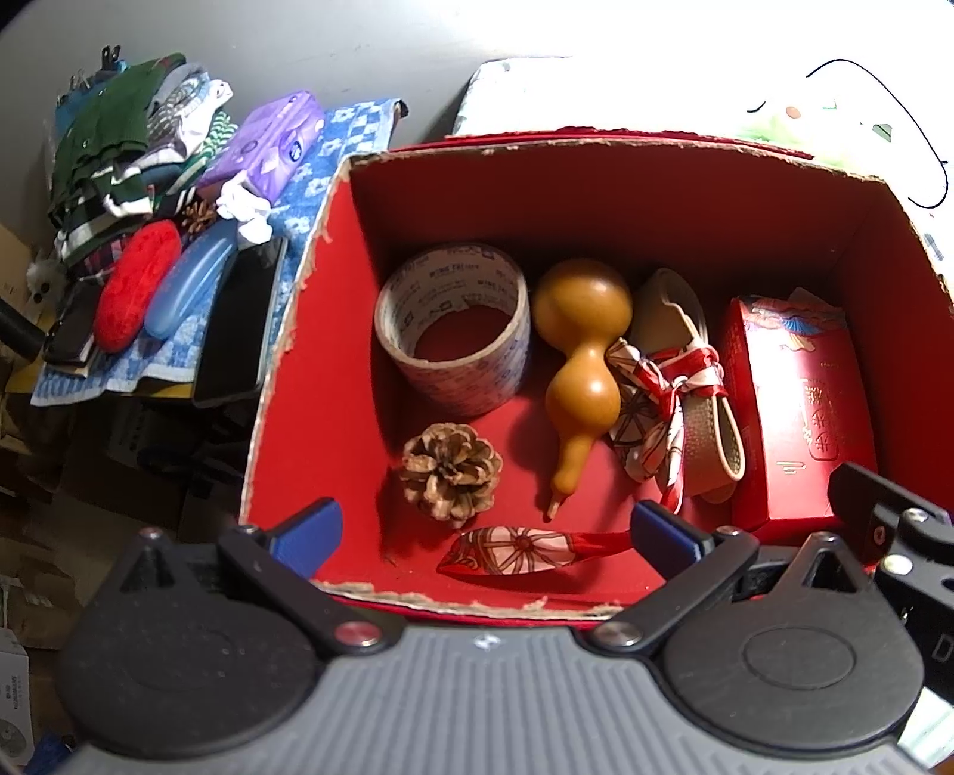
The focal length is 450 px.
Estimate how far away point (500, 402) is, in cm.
25.8
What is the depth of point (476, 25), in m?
0.430
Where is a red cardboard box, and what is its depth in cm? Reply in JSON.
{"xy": [310, 334], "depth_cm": 16.5}
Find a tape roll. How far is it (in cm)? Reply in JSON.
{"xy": [454, 334], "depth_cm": 28.8}
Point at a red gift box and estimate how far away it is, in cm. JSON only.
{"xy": [799, 412], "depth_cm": 19.3}
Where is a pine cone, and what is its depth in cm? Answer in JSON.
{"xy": [451, 474], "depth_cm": 20.8}
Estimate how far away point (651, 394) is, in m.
0.224
